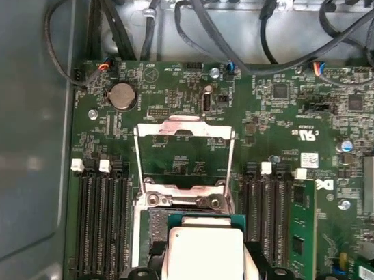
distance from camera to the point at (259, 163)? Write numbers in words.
twenty-one centimetres

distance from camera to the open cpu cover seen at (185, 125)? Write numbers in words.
twenty-one centimetres

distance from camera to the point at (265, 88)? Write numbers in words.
twenty-one centimetres

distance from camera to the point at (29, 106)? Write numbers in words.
sixteen centimetres

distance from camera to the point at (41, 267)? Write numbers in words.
eighteen centimetres

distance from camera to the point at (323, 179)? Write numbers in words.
twenty centimetres

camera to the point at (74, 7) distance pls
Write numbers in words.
twenty-one centimetres

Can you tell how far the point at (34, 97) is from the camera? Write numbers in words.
seventeen centimetres

